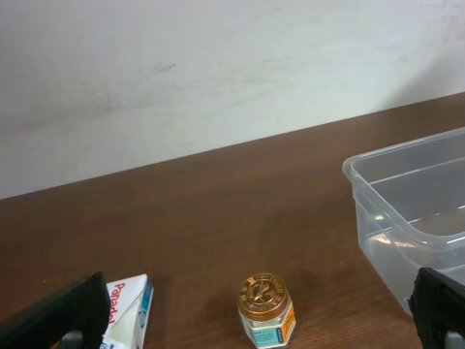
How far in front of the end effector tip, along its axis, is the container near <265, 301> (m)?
0.099 m
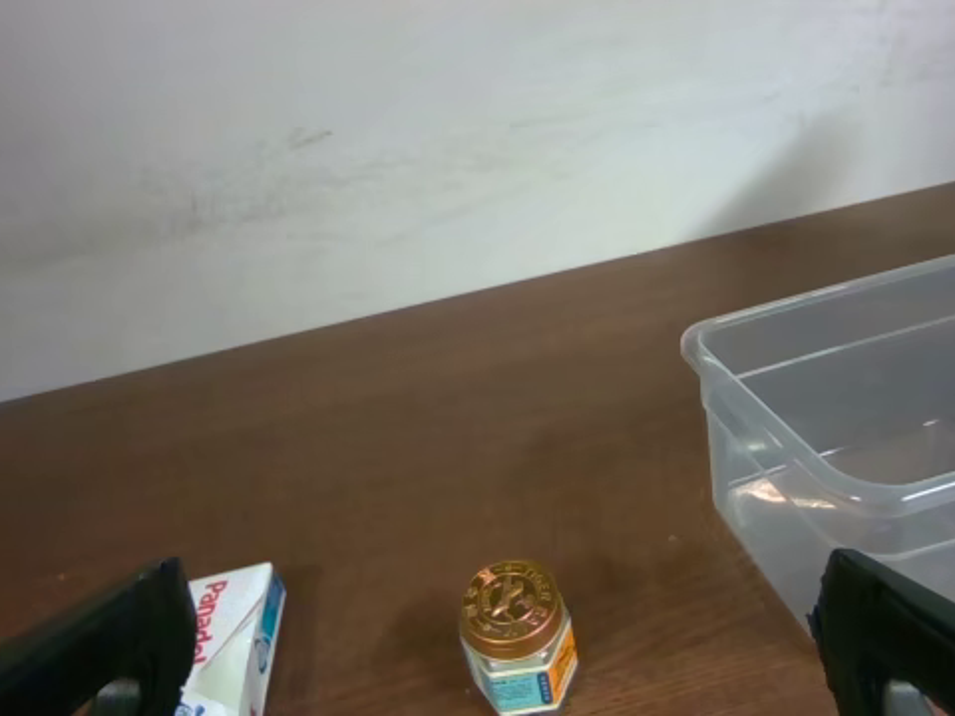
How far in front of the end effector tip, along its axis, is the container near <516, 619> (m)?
0.099 m
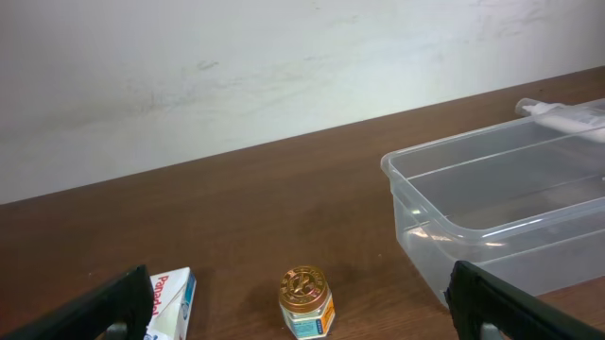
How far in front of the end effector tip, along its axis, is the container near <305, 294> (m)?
0.099 m
